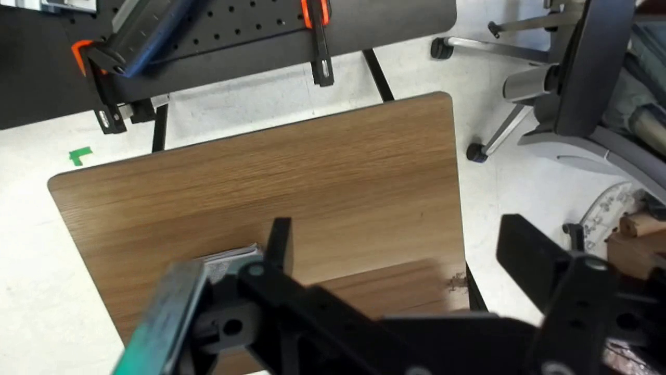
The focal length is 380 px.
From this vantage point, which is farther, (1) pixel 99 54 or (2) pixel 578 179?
(2) pixel 578 179

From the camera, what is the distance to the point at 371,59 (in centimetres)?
110.2

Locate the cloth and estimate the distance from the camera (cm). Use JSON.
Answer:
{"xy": [225, 262], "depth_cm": 61.6}

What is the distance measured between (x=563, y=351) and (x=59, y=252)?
1.652 m

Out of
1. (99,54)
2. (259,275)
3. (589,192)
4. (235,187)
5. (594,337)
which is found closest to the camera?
(594,337)

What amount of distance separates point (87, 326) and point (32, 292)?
226 millimetres

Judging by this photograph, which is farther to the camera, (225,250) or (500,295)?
(500,295)

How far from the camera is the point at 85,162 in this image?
1.252 m

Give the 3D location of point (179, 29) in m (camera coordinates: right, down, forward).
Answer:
(-0.180, -0.185, 0.443)

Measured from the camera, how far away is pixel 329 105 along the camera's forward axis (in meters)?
1.225

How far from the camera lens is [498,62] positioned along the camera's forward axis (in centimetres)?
124.6

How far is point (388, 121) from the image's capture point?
1.893ft

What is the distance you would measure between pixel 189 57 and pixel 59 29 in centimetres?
14.9

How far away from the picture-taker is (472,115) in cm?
131.1

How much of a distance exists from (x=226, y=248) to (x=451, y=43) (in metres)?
0.919

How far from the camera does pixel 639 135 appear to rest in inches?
29.42

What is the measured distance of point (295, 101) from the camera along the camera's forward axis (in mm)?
1213

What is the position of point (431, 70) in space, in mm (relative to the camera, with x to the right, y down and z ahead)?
(311, -386, 1241)
